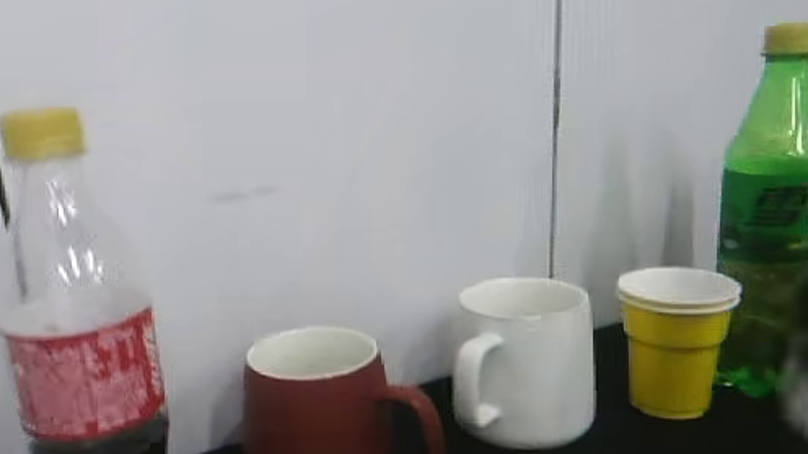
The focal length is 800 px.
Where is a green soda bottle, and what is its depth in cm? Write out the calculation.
Pixel: (771, 202)
Opposite edges: (761, 395), (784, 24)
Size in the image = sqrt((784 - 761)**2 + (395 - 24)**2) = 372 px
Real size ~ 24.1 cm
Depth = focal length * real size / size in the image = 800 * 24.1 / 372 = 51.8 cm
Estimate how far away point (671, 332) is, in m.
0.513
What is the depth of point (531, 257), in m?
0.641
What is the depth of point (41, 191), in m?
0.315
